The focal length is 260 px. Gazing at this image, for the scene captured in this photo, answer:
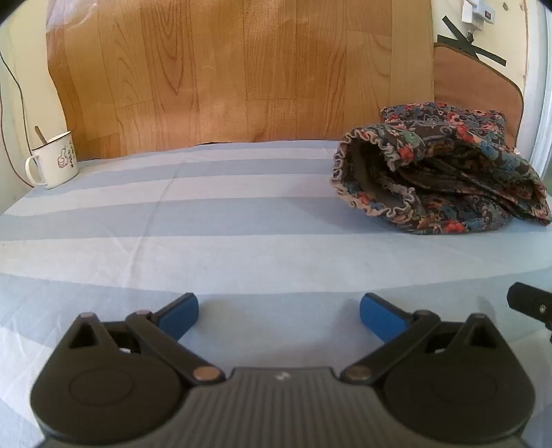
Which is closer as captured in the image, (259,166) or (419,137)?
(419,137)

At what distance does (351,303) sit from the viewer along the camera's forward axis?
0.484ft

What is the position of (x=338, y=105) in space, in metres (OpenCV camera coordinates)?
(0.102, -0.233, 0.406)

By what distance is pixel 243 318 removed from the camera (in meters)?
0.140

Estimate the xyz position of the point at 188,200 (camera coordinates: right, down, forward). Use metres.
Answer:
(-0.094, -0.038, 0.250)

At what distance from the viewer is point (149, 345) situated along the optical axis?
68mm

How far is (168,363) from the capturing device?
0.061 meters

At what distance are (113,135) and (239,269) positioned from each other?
437 mm

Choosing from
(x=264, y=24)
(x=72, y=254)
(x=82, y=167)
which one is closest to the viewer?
(x=72, y=254)

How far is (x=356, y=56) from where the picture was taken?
1.130 ft

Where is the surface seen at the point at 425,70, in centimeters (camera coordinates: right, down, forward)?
(26.7, -31.0, 34.6)

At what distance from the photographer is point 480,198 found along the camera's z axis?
0.641ft

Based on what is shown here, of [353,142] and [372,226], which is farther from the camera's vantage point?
[372,226]

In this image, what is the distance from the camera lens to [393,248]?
18.7 centimetres

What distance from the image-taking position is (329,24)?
307mm

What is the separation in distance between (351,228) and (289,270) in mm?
70

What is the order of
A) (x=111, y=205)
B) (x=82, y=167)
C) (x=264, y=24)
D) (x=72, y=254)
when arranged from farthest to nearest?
(x=82, y=167), (x=264, y=24), (x=111, y=205), (x=72, y=254)

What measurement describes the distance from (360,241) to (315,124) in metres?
0.313

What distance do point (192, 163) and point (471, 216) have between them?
1.130ft

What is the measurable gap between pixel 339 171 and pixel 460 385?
143mm

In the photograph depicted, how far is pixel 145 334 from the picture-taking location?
7.3cm

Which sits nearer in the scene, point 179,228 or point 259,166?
point 179,228

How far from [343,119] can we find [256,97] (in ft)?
0.528
